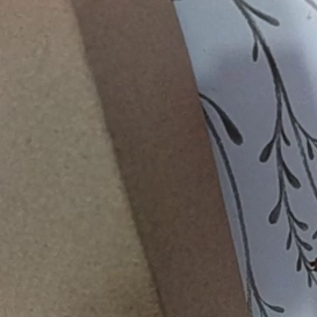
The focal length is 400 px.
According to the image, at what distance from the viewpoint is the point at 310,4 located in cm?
9.3

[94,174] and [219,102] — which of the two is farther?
[219,102]

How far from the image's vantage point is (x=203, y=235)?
0.284 ft

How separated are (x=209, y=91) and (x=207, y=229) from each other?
0.128 ft

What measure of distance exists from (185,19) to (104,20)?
0.04 metres

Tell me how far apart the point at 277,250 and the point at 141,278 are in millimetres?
58

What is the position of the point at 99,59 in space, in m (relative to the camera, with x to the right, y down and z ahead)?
(-0.010, -0.016, 0.063)

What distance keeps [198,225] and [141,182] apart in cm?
2.4

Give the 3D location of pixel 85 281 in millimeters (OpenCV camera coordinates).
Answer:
(-13, 22, 69)

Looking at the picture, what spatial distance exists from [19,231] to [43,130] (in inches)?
0.84

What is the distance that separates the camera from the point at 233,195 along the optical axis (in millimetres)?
111

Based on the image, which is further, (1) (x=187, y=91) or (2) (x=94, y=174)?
(1) (x=187, y=91)

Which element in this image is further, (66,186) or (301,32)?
(301,32)

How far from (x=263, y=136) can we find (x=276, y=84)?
0.57 inches

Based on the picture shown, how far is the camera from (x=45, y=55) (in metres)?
0.06

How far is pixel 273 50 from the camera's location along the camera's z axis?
3.89 inches

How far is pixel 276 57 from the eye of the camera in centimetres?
9.9

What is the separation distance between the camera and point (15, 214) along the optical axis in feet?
0.23

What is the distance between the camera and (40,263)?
0.236 feet

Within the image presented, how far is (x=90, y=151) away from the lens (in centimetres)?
6.3

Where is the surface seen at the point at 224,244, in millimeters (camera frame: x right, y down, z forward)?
(17, 22, 99)
